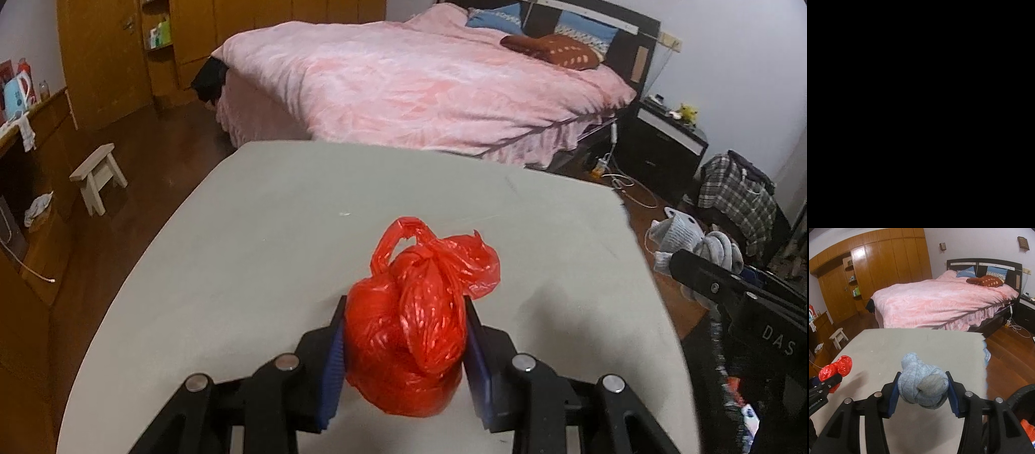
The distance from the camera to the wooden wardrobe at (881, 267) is 233.5 centimetres.
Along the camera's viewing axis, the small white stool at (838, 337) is 147.4 centimetres out.
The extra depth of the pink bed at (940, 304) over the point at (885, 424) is 50.4 centimetres.
